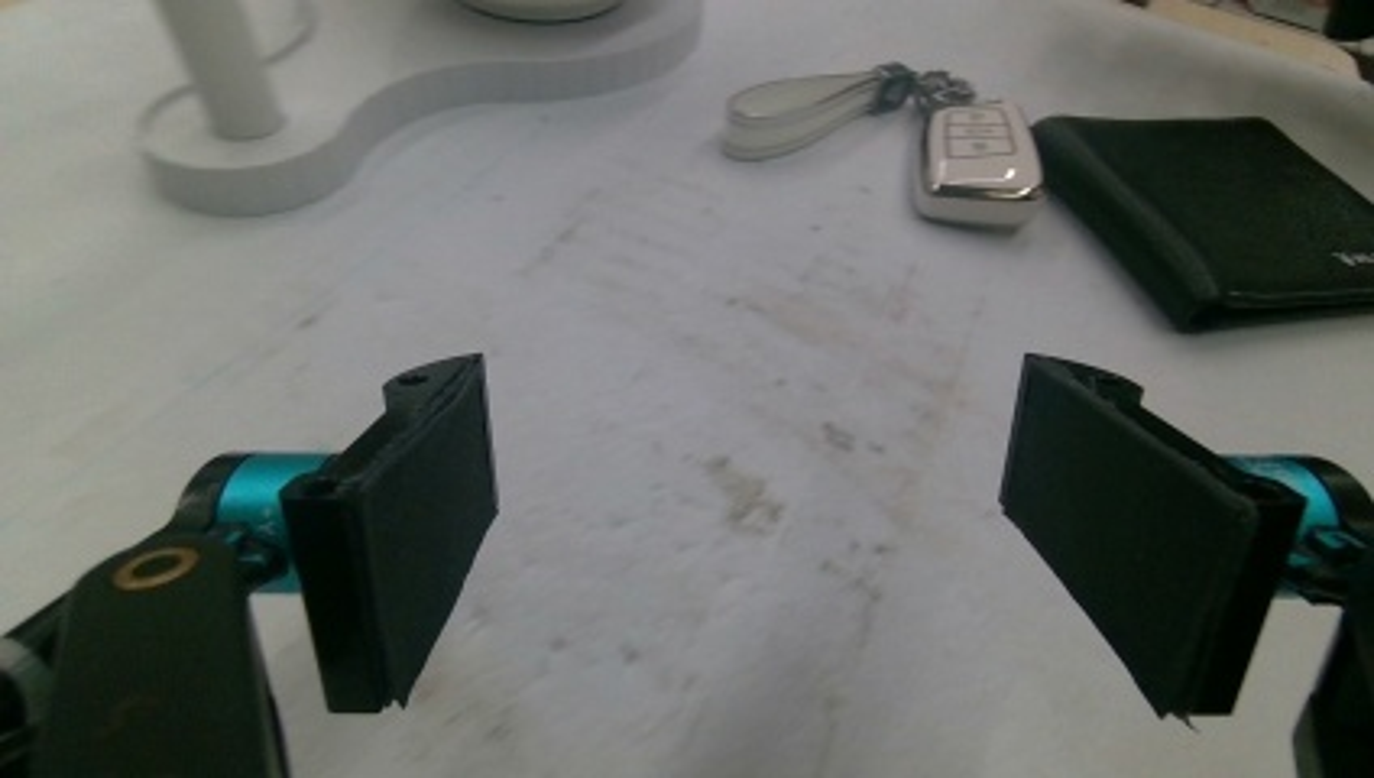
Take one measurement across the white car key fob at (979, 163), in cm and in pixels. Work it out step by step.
Physical size ≈ 4.0 cm
Edge pixels: (918, 163), (1038, 163)
Apparent size = 1038 - 918 = 120 px
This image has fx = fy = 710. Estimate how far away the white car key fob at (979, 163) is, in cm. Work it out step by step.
Distance from the camera = focal length × physical size / apparent size = 710 × 4.0 / 120 = 23.7 cm
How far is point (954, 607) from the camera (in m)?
0.151
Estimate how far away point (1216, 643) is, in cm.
6.9
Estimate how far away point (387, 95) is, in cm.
23.4
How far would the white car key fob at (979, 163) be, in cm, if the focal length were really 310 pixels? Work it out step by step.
Distance from the camera = focal length × physical size / apparent size = 310 × 4.0 / 120 = 10.3 cm
